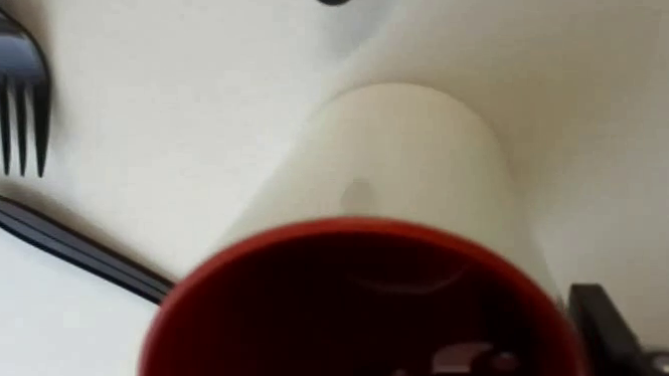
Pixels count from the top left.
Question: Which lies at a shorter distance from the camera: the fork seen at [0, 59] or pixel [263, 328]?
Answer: pixel [263, 328]

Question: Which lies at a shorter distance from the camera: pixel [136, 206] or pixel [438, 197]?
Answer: pixel [438, 197]

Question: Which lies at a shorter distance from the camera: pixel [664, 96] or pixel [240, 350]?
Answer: pixel [240, 350]

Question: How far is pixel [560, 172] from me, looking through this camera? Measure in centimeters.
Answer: approximately 22.6 cm

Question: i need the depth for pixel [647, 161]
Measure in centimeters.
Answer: approximately 22.0 cm

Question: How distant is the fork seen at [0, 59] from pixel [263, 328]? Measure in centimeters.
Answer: approximately 11.6 cm

